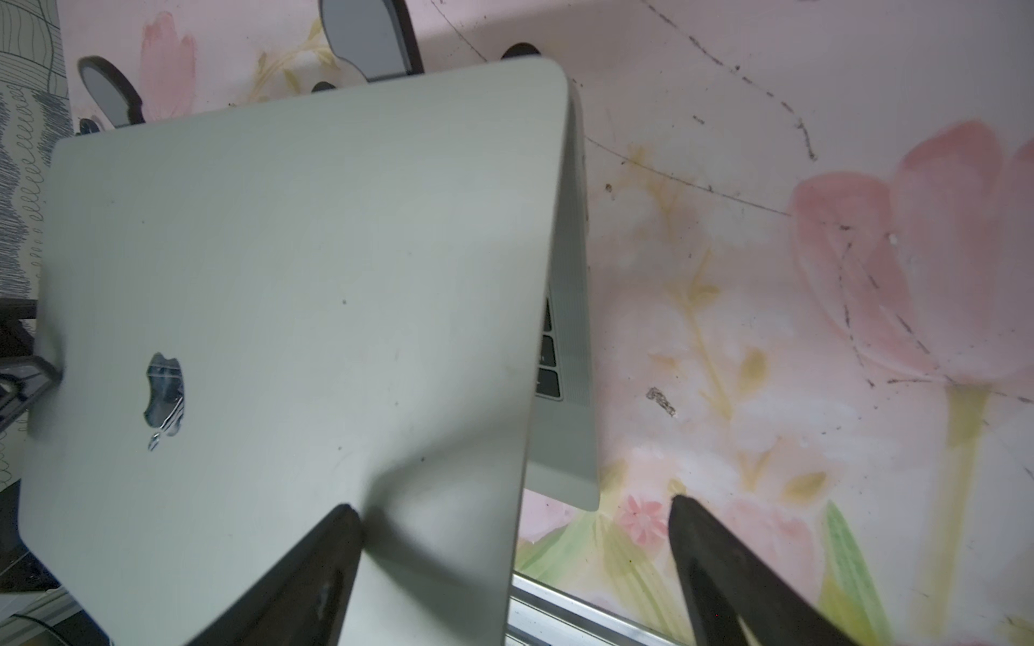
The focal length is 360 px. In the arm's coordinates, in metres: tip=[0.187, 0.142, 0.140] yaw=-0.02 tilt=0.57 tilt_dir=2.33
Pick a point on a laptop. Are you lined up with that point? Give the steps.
Laptop: pixel (299, 254)
Where the gripper would land: (514, 522)
Offset right in the image ~ -0.077 m
Offset up in the image ~ 0.067 m
Image right, in the arm's axes = (cos(yaw), sin(yaw)) = (cos(-0.02), sin(-0.02)) = (1.000, -0.020)
Image up, in the arm's axes = (-sin(yaw), cos(yaw)) = (0.020, 1.000)
Move = offset right * image right + offset up * image up = -0.077 * (1.000, -0.020) + 0.067 * (0.020, 1.000) = (-0.076, 0.069) m
Goal = tip + move = (0.187, 0.142) + (-0.076, 0.069) = (0.111, 0.211) m
Distance to move = sqrt((-0.076)**2 + 0.069**2) = 0.103 m
Lined up (within 0.02 m)? 0.103 >= 0.02, so no
